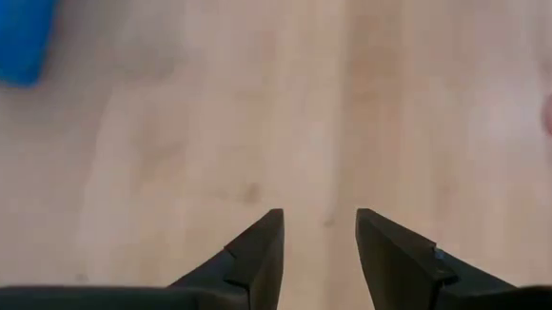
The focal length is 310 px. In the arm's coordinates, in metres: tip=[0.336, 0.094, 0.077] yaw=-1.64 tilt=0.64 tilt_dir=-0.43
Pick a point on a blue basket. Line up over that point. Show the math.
Blue basket: pixel (20, 18)
Going straight down, the gripper lands at: (279, 237)
Gap right in the image: about -0.127 m
Gap up in the image: about 0.091 m
Image right, in the arm's axes = (cos(yaw), sin(yaw)) = (cos(-1.64), sin(-1.64)) = (-0.069, -0.998)
Image up, in the arm's axes = (-sin(yaw), cos(yaw)) = (0.998, -0.069)
Move = gap right * image right + gap up * image up = -0.127 * (-0.069, -0.998) + 0.091 * (0.998, -0.069) = (0.100, 0.120) m
New position = tip + move = (0.336, 0.094) + (0.100, 0.120) = (0.436, 0.214) m
Length of the move = sqrt(0.100^2 + 0.120^2) = 0.156 m
Lined up already (within 0.02 m)? 0.156 >= 0.02, so no
